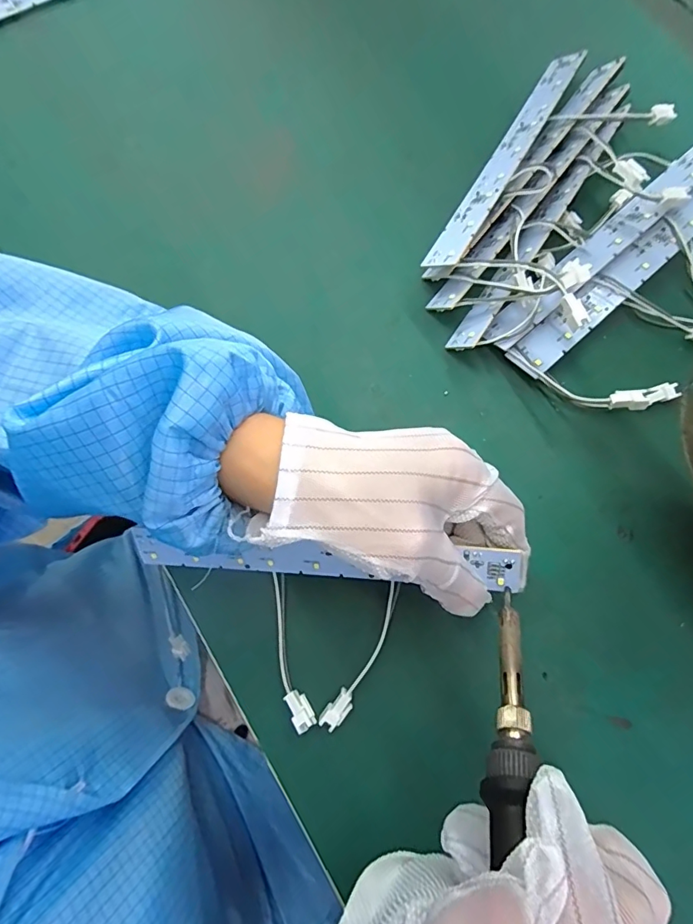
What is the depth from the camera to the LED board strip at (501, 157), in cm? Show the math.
Opposite edges: (585, 50), (439, 276)
True size across the view ≈ 16.7 cm
Apparent size = √((585 − 439)² + (276 − 50)²) = 269 px
Focal length ≈ 470 px
Depth = focal length × true size / apparent size = 470 × 16.7 / 269 = 29.2 cm
